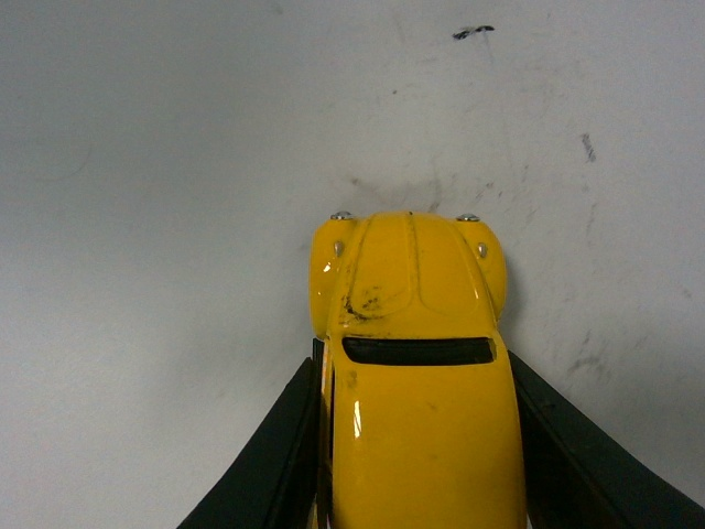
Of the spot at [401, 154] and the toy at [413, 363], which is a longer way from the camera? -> spot at [401, 154]
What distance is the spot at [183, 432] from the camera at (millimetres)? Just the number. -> 108
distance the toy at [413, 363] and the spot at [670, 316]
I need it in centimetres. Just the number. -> 8.5
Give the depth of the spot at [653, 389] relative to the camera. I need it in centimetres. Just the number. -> 11.5
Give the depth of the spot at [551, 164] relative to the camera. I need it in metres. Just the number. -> 0.131
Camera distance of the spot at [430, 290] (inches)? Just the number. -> 3.6
